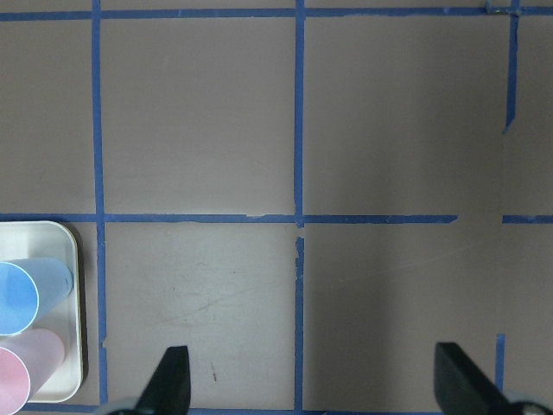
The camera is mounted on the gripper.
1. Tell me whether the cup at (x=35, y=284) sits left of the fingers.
yep
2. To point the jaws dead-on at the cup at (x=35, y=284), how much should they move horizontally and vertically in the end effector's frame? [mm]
Move the gripper 265 mm to the left and 48 mm down.
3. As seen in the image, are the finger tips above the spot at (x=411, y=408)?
Yep.
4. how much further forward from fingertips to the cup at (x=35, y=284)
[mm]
About 251 mm, forward only.
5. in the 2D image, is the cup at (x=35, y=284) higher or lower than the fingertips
The cup at (x=35, y=284) is higher in the 2D image.
